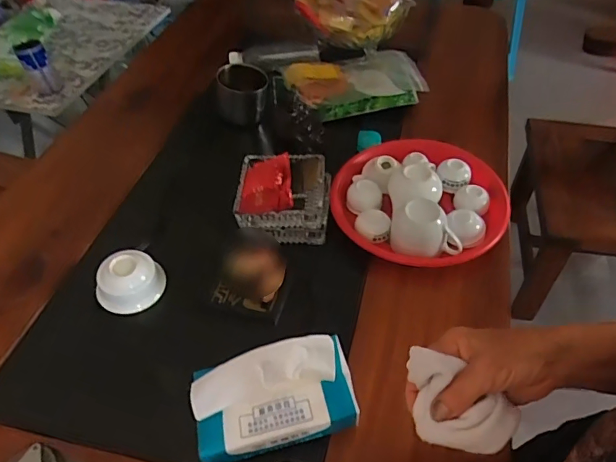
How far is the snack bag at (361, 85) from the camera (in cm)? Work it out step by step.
Opposite edges: (292, 95), (422, 75)
Real size ≈ 25.0 cm
Size in pixels = √((422 − 292)² + (95 − 75)²) = 132 px
Focal length ≈ 470 px
Depth = focal length × real size ÷ size in pixels = 470 × 25.0 ÷ 132 = 89.0 cm
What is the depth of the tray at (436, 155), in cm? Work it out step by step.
Opposite edges: (330, 203), (510, 203)
Real size ≈ 26.1 cm
Size in pixels = 510 − 330 = 180 px
Depth = focal length × real size ÷ size in pixels = 470 × 26.1 ÷ 180 = 68.2 cm
